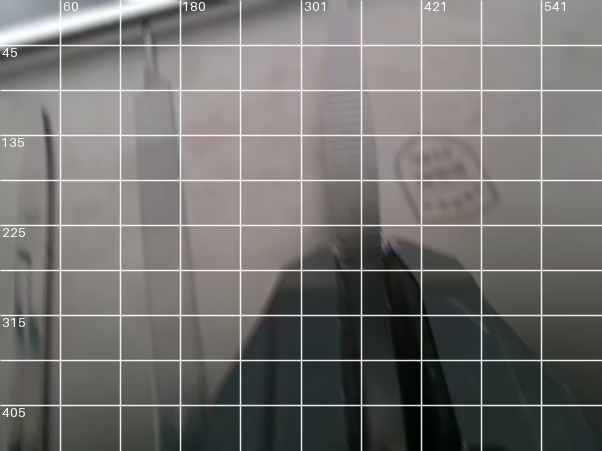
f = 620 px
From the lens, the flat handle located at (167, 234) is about 13.2 centimetres away.
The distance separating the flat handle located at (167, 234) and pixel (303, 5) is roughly 7.4 centimetres.
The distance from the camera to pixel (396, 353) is 8.4 centimetres.
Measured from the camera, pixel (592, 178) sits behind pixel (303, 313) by 6.0 centimetres.
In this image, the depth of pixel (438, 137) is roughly 13.9 centimetres.
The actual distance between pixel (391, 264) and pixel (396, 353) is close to 1.3 centimetres.
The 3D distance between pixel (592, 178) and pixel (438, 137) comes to 3.5 centimetres.
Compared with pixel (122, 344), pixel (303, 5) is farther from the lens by 4.2 centimetres.
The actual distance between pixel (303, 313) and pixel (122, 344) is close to 5.9 centimetres.
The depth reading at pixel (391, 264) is 9.0 centimetres.
